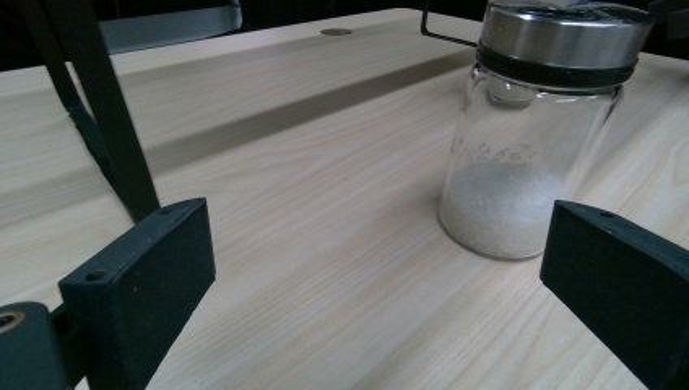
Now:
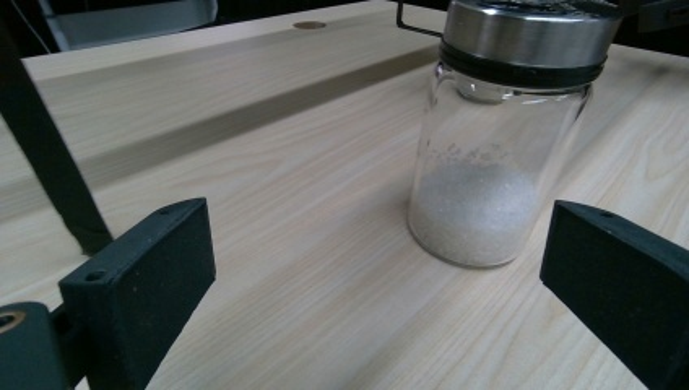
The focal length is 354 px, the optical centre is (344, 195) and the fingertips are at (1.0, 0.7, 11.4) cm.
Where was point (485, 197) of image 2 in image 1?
[515, 192]
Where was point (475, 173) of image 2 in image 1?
[504, 170]
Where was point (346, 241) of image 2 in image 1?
[382, 231]
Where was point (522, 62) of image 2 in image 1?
[557, 64]
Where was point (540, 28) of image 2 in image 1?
[575, 32]
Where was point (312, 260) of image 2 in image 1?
[349, 249]
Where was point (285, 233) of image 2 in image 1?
[322, 223]
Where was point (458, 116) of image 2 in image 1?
[490, 117]
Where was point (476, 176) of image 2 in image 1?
[506, 173]
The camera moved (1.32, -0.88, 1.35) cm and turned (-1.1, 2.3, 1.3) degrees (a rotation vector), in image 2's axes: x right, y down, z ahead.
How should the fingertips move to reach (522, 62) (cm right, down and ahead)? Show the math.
Match in image 1: (557, 64)
Lens distortion: small
With the camera's turn undone = (557, 64) rotated by (1.1, -2.3, -1.3) degrees = (537, 55)
Parallax in x = 537 - 522 = 15 px
Pixels from centre = 537 - 344 = 193 px
Depth = (focal length × move right - pixels from centre × move ahead) / parallax = (354 × 1.32 - 193 × 1.35) / 15 = (467.28 - 260.55) / 15 = 206.73 / 15 = 13.8 cm
Right of the camera = (x - centre x) × depth / focal length = (522 - 344) × 13.8 / 354 = 6.9 cm
Down from the camera = (y - centre y) × depth / focal length = (62 - 195) × 13.8 / 354 = -5.2 cm
Offset = (right, down, depth) - fingertips = (6.9, -5.2, 13.8) - (1.0, 0.7, 11.4) = (5.9, -5.9, 2.4) cm
Between the fingers? no
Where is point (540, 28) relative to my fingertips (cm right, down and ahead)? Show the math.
Match in image 1: (575, 32)
Lens distortion: small
With the camera's turn undone = (575, 32) rotated by (1.1, -2.3, -1.3) degrees = (553, 23)
Parallax in x = 553 - 540 = 13 px
Pixels from centre = 553 - 344 = 209 px
Depth = (focal length × move right - pixels from centre × move ahead) / parallax = (354 × 1.32 - 209 × 1.35) / 13 = (467.28 - 282.15) / 13 = 185.13 / 13 = 14.2 cm
Right of the camera = (x - centre x) × depth / focal length = (540 - 344) × 14.2 / 354 = 7.9 cm
Down from the camera = (y - centre y) × depth / focal length = (28 - 195) × 14.2 / 354 = -6.7 cm
Offset = (right, down, depth) - fingertips = (7.9, -6.7, 14.2) - (1.0, 0.7, 11.4) = (6.9, -7.4, 2.8) cm
Between the fingers? no
